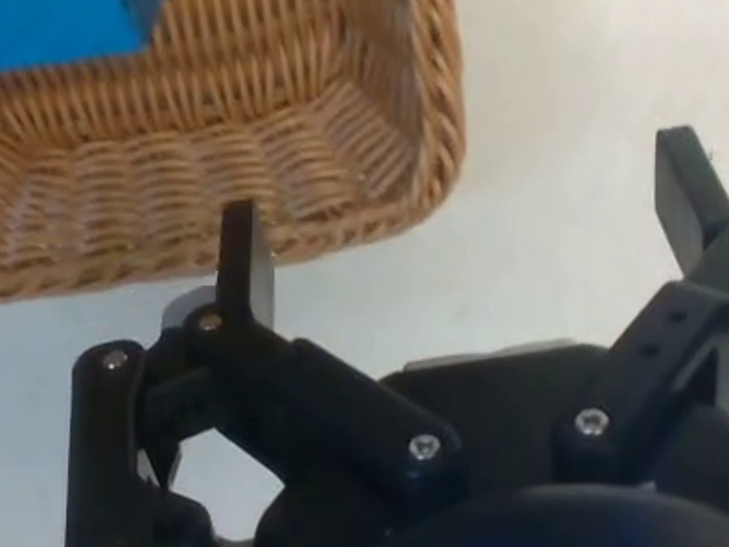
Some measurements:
[request] How much distance separates the camera from the spot at pixel [492, 221]?
[reply] Approx. 445 mm.
[request] How much distance separates the camera from the wicker basket at [420, 109]?
[reply] Approx. 350 mm.
[request] How much distance separates the camera from the spot at pixel [531, 339]?
[reply] Approx. 479 mm.
[request] How much distance separates the camera from the spot at pixel [446, 284]?
[reply] Approx. 463 mm.
[request] How much distance separates the camera from the spot at pixel [26, 133]?
[reply] Approx. 399 mm.
[request] How much distance separates the camera from the spot at pixel [584, 247]?
[reply] Approx. 453 mm.
[request] Please compute the straight-line distance between the spot at pixel [492, 221] and the wicker basket at [420, 109].
[reply] Approx. 105 mm.
